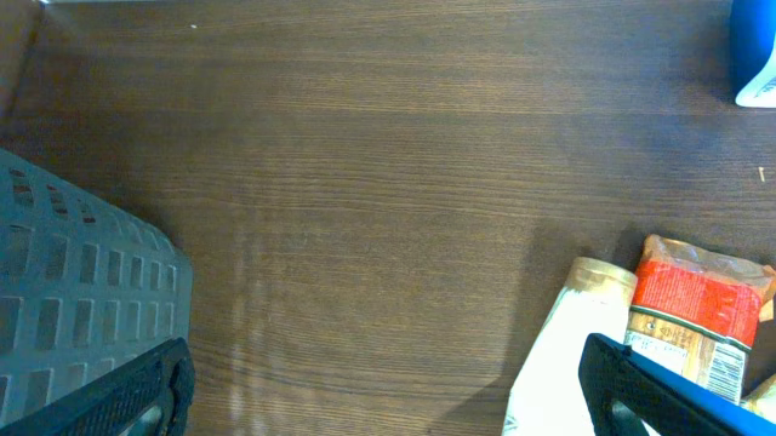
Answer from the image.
By how much should the gripper move forward to bring its tips level with the grey basket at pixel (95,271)?
Answer:
137 mm
do i go right to grab the grey basket?
Answer:
No
